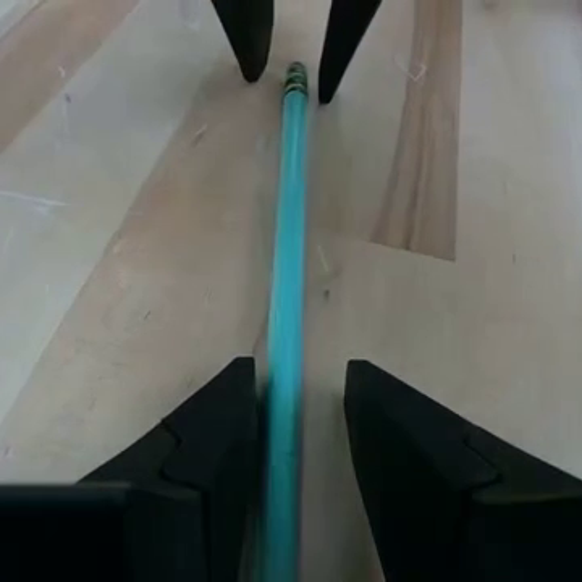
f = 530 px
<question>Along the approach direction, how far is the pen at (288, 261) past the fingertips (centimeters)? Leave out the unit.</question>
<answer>2.5</answer>
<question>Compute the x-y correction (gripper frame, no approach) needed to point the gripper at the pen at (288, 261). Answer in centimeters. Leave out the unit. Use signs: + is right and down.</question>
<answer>(-0.2, -2.0)</answer>
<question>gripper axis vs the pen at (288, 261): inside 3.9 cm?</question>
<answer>yes</answer>
